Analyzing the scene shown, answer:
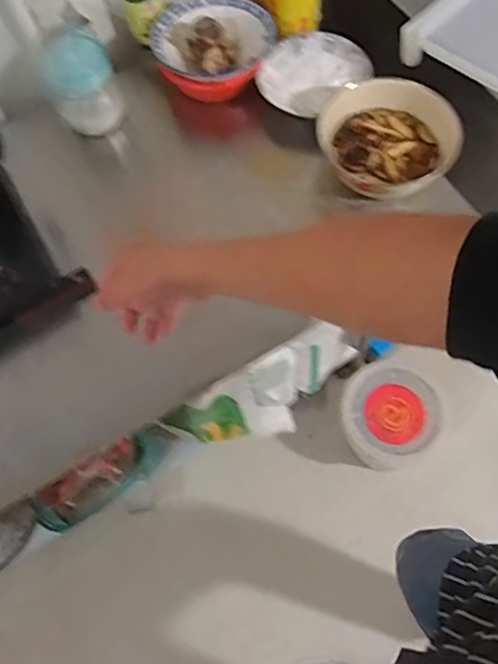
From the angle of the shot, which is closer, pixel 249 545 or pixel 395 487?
pixel 395 487

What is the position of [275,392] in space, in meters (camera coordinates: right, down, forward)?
(0.051, 0.114, 1.127)

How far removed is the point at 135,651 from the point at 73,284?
93.5cm

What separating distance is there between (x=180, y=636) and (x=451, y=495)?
67.8 centimetres

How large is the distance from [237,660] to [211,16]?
128.4 cm

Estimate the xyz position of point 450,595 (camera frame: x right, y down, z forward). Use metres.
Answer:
(0.247, 0.319, 0.724)

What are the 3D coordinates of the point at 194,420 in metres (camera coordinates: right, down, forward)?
(-0.112, 0.178, 1.210)

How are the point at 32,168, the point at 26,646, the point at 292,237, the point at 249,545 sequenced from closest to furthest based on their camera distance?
the point at 292,237 < the point at 32,168 < the point at 26,646 < the point at 249,545

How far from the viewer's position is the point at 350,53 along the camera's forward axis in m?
0.923

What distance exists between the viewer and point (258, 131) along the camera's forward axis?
985mm

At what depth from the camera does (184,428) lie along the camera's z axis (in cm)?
121.9

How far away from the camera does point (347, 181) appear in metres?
0.831

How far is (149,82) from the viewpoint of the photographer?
100.8 cm

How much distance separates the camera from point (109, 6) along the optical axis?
0.911 meters

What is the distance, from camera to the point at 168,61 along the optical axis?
2.925ft

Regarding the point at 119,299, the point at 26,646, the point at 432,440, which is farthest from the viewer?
the point at 26,646

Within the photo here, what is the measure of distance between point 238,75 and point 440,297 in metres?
0.668

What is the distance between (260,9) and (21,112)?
0.442 meters

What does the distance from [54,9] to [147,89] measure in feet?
0.628

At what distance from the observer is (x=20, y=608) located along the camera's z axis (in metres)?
1.450

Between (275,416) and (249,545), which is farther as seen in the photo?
(249,545)

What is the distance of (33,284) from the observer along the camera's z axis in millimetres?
791

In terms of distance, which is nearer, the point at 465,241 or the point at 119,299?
the point at 465,241
